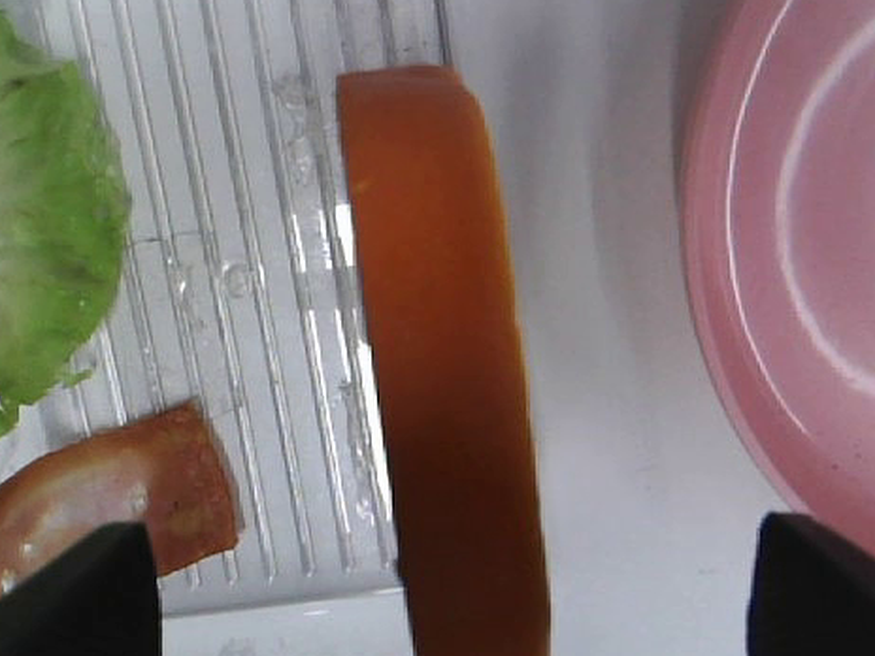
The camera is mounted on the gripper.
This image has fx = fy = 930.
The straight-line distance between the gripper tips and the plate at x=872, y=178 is 6.6 inches.
